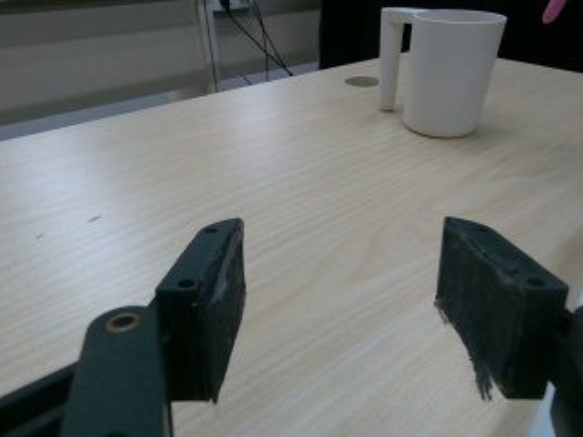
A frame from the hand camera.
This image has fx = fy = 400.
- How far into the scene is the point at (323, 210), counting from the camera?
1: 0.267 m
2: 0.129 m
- 1
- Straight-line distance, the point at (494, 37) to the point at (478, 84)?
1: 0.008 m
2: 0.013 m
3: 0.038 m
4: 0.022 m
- 3
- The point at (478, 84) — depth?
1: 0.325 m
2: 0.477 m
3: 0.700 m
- 1
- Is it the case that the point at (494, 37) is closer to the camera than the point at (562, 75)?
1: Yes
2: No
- 1
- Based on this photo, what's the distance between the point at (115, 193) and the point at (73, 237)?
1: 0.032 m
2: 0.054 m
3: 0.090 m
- 2
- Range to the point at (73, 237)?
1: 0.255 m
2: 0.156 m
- 1
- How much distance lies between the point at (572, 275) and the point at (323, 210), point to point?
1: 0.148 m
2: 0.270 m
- 1
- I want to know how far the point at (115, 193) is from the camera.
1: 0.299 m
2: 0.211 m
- 1
